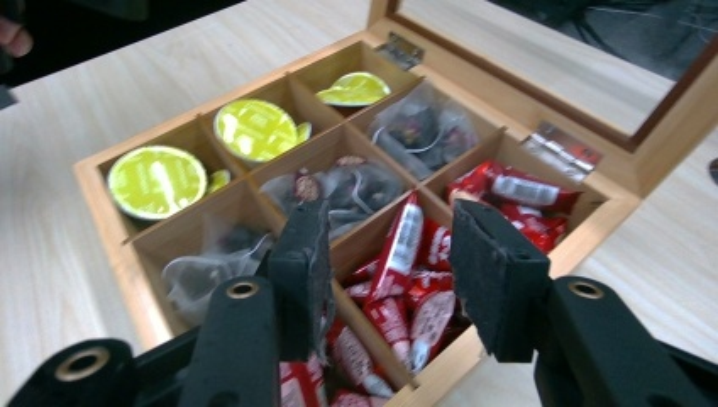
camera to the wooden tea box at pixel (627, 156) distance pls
Approx. 7.4 inches.

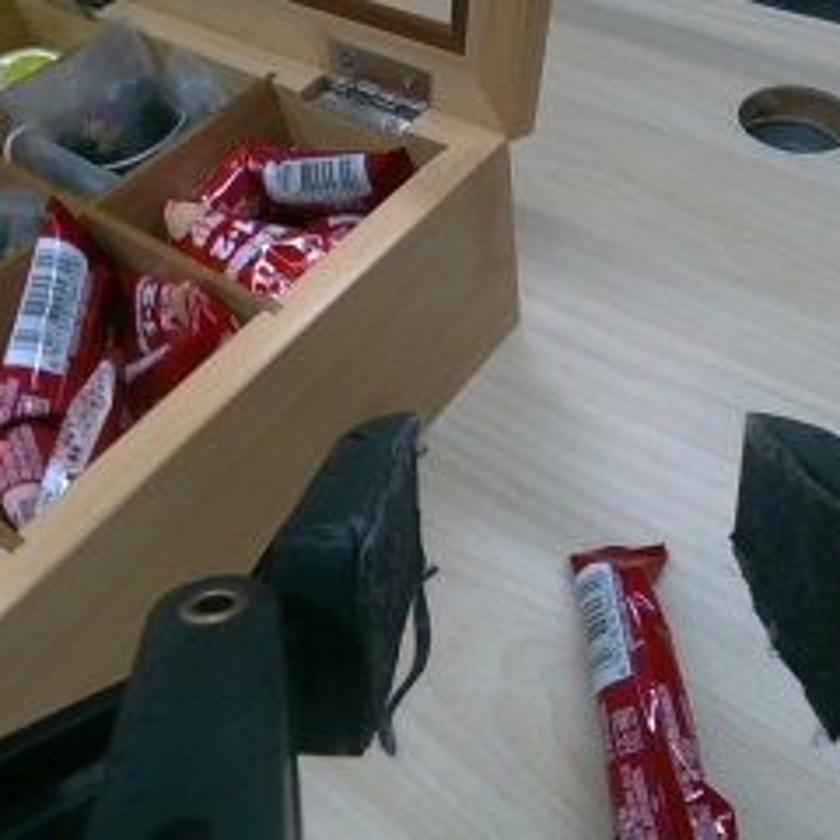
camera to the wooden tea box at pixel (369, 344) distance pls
Approx. 7.7 inches.

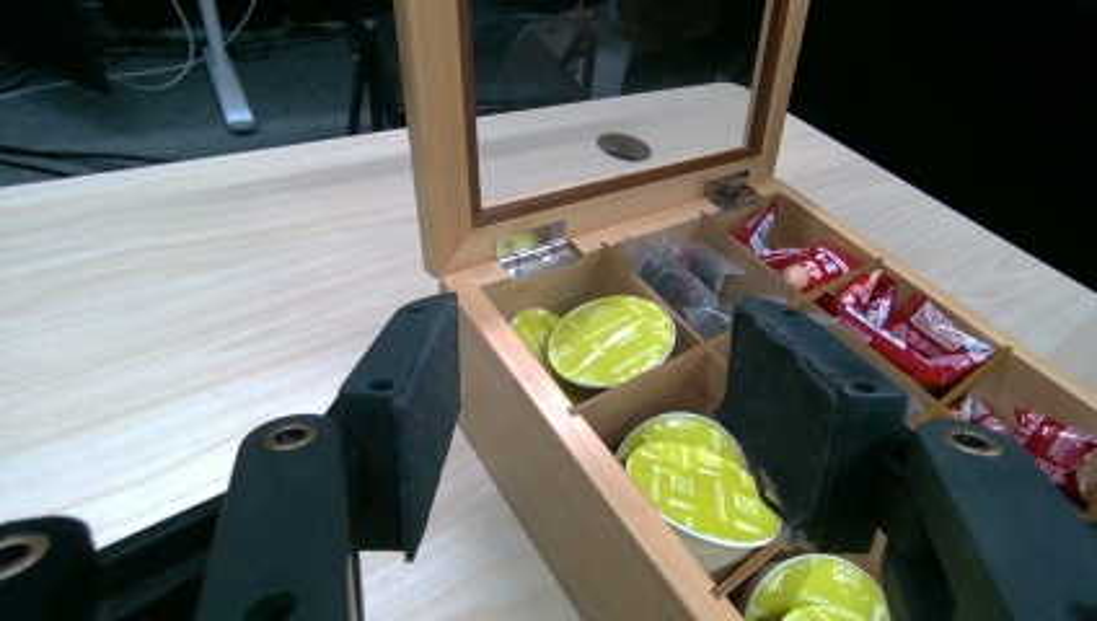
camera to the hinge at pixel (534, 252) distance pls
Approx. 9.9 inches.

